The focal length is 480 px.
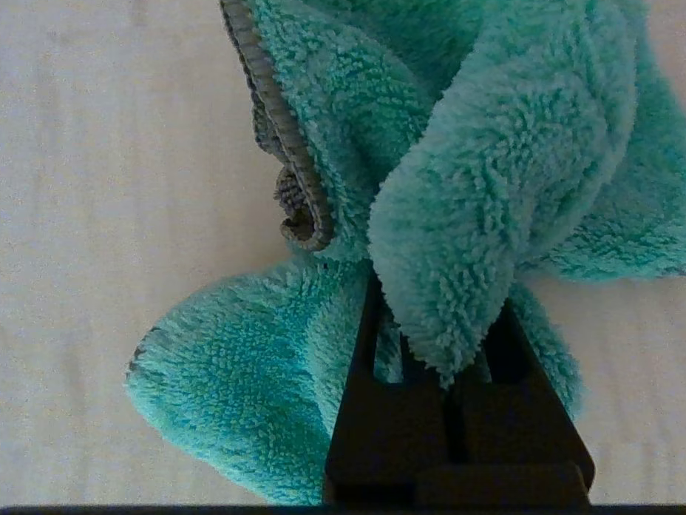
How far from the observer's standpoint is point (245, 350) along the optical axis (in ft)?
0.418

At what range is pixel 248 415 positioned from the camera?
126 millimetres

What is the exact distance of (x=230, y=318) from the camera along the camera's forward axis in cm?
12.9

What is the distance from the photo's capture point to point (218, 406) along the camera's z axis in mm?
125

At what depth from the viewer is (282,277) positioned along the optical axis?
5.15 inches

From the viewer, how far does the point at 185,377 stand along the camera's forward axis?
0.412ft

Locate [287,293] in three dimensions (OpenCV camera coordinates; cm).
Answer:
(-1.4, 1.0, 12.9)

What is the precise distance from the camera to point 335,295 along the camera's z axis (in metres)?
0.129

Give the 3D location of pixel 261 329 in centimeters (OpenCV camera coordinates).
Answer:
(-2.1, 1.9, 12.8)

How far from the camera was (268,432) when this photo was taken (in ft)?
0.416

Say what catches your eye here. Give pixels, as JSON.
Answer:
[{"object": "cloth", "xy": [435, 174]}]

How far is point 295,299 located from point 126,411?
74 millimetres
